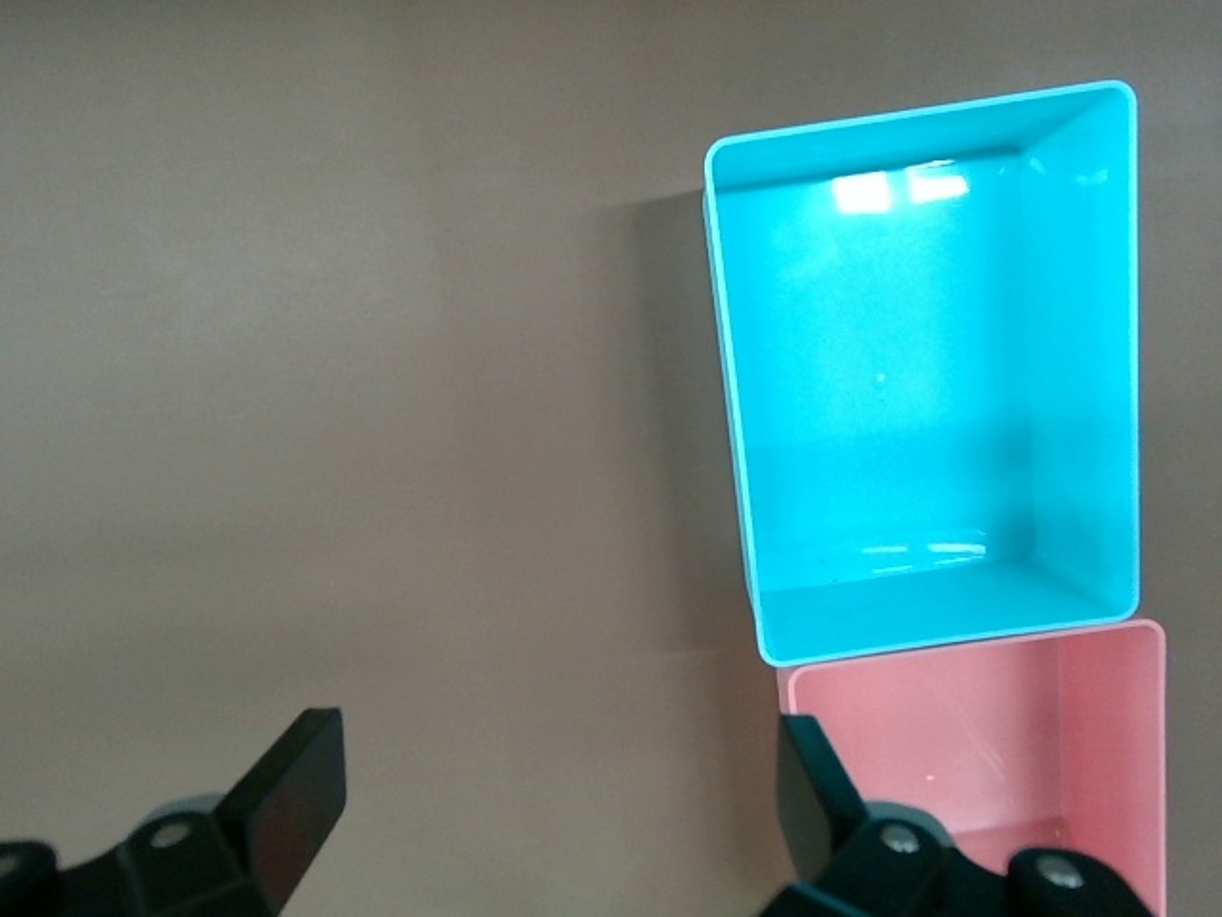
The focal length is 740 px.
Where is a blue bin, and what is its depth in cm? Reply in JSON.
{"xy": [927, 266], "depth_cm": 51.7}
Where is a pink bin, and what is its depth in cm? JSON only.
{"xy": [1024, 740], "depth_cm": 58.2}
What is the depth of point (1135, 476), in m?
0.442
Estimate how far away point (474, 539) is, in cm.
55.0
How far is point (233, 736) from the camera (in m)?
0.579
